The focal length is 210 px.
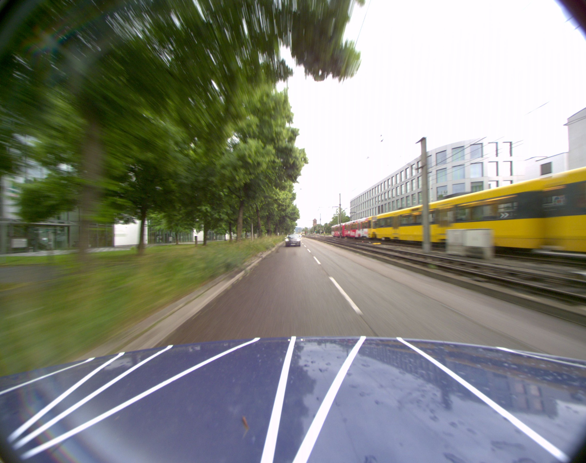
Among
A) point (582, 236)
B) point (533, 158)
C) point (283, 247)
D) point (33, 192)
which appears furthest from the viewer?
point (533, 158)

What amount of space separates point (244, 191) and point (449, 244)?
40.0 feet

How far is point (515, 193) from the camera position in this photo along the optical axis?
9.38 meters

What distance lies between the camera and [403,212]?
19737 millimetres

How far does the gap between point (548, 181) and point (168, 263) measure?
14003 millimetres

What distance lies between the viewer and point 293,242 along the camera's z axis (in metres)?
22.5

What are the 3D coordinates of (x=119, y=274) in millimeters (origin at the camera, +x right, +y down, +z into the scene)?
(-3779, 874, 4446)

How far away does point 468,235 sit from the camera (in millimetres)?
10193

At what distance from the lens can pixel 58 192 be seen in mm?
10641

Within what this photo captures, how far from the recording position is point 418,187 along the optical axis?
47340 mm

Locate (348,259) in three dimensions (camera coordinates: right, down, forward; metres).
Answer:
(3.18, 1.47, 11.96)

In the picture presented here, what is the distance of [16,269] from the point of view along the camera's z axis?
1100cm

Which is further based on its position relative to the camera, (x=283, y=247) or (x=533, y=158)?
(x=533, y=158)

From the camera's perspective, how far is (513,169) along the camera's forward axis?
3745 cm

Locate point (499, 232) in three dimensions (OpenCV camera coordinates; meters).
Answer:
(10.14, -0.06, 10.13)

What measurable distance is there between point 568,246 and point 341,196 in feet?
138

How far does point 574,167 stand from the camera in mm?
21206

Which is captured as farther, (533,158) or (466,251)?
(533,158)

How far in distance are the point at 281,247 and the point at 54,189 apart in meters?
16.6

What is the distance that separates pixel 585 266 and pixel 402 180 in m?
52.7

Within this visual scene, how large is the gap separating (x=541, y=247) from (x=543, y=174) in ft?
168

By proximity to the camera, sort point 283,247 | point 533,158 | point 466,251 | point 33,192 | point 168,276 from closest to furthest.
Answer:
point 168,276
point 466,251
point 33,192
point 283,247
point 533,158
